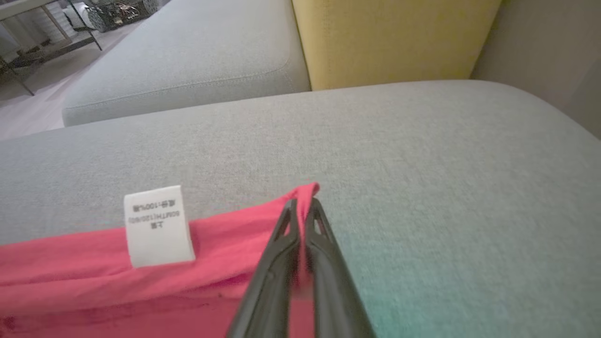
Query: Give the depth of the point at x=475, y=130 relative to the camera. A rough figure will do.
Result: ~0.23 m
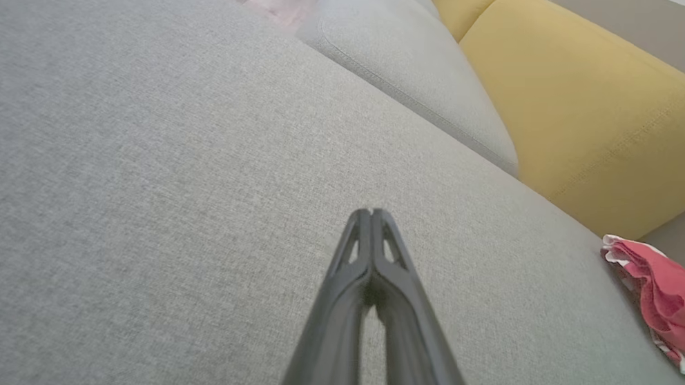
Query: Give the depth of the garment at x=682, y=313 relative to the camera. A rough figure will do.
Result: ~0.34 m
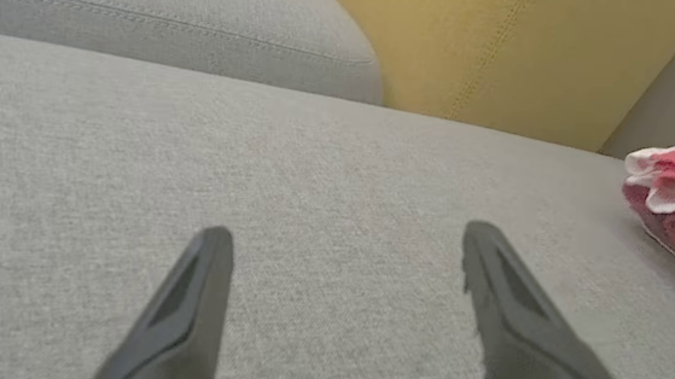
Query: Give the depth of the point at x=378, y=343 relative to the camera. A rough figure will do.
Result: ~0.19 m
